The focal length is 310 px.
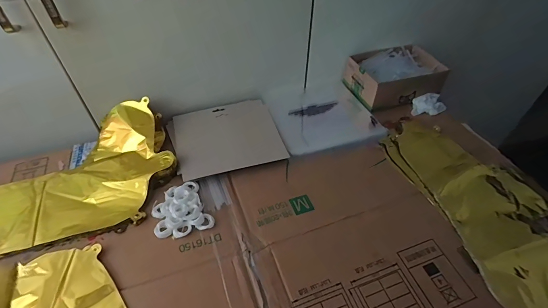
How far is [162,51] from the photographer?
62.5cm

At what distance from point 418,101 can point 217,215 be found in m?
0.527

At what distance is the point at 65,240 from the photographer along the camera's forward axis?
466 mm

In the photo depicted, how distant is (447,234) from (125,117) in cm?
60.5

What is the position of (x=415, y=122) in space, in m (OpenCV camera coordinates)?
(0.303, -0.068, 0.667)

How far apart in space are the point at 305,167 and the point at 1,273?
480mm

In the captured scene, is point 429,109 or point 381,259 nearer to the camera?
point 381,259

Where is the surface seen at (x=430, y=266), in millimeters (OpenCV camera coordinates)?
(231, 167, 459)

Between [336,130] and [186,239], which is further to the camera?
[336,130]

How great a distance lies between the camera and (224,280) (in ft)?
1.413

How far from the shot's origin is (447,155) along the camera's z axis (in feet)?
2.009

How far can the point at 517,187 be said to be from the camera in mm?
562

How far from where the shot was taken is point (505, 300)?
1.414 feet

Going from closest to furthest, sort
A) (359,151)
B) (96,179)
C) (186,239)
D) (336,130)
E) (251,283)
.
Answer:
(251,283) < (186,239) < (96,179) < (359,151) < (336,130)

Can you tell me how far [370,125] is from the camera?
2.212 ft

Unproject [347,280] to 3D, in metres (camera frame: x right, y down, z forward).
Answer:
(0.105, 0.180, 0.438)

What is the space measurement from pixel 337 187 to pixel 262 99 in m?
0.267

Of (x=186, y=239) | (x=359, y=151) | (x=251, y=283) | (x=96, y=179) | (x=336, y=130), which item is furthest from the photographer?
(x=336, y=130)

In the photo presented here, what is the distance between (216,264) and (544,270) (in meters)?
0.477

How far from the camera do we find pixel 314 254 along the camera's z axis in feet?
1.486

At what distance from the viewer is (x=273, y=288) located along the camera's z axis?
42.5 centimetres

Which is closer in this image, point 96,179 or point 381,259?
point 381,259

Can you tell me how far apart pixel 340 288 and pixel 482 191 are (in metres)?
0.327
